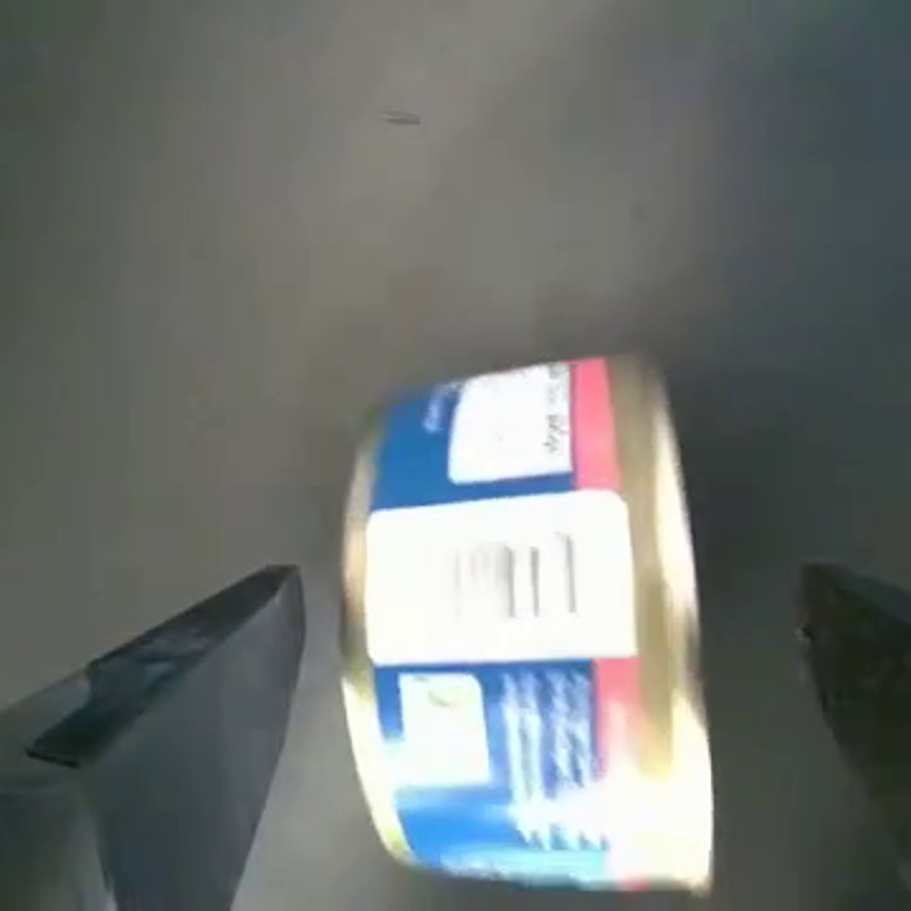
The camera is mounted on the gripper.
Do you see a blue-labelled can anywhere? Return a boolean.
true
